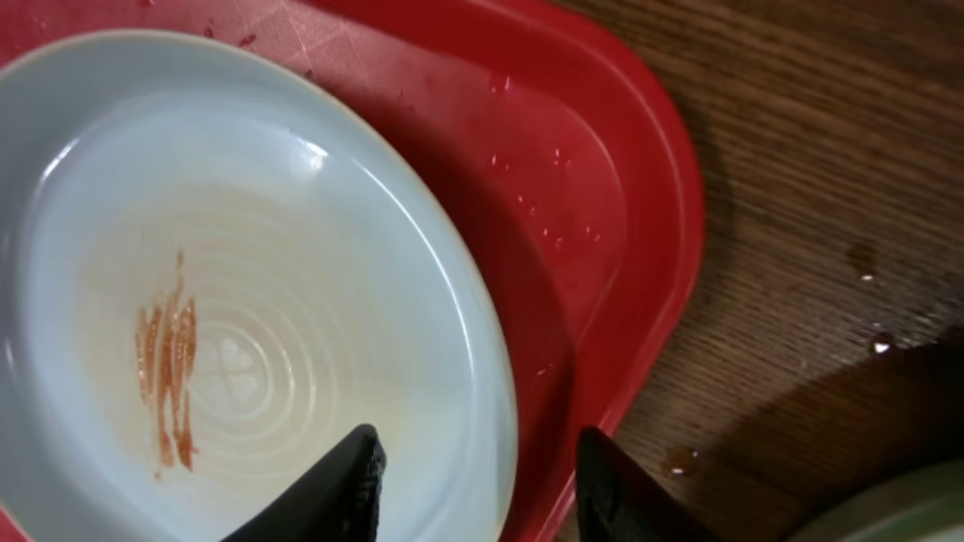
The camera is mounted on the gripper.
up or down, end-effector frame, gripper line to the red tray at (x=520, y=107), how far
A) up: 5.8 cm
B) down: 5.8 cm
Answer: A) up: 5.8 cm
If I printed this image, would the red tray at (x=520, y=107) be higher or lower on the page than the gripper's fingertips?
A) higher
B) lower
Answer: A) higher
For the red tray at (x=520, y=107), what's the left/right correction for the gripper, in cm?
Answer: Right: 1.0 cm.
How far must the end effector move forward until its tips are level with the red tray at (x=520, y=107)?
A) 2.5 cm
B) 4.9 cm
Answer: B) 4.9 cm
